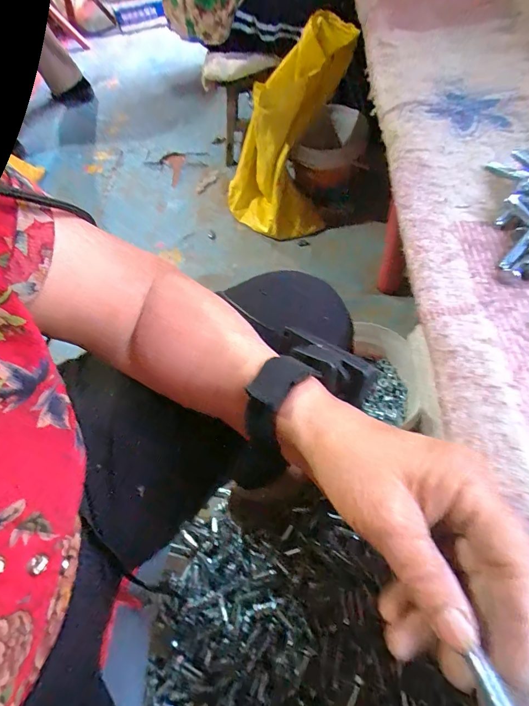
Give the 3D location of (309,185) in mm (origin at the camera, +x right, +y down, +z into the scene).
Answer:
(132, -488, 1060)

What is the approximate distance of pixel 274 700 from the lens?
0.462 m

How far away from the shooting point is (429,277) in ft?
0.933

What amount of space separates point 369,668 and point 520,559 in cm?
45.1

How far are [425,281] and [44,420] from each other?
0.303m

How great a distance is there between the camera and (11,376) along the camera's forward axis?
0.750ft

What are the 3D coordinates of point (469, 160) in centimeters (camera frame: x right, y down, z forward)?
(19.4, -18.2, 34.3)

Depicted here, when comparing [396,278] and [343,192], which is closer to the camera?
[396,278]

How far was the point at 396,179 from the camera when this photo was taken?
0.357 m

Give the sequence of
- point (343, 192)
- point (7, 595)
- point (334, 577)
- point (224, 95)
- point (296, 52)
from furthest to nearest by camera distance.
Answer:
point (224, 95)
point (343, 192)
point (296, 52)
point (334, 577)
point (7, 595)

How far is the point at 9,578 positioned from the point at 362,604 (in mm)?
441

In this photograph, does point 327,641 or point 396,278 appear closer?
point 327,641

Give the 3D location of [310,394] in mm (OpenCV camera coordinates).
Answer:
(27, 24, 208)

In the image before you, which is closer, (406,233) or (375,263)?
(406,233)

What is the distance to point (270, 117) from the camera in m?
0.822

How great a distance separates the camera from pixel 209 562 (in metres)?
0.587

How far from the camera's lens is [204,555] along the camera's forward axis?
59.8 centimetres

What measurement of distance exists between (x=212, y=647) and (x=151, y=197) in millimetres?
1219

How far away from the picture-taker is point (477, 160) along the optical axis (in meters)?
0.343

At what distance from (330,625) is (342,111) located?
95.9 cm

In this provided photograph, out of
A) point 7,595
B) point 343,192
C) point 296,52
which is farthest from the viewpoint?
point 343,192

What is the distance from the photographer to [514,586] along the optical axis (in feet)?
0.451

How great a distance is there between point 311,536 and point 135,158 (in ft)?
4.252
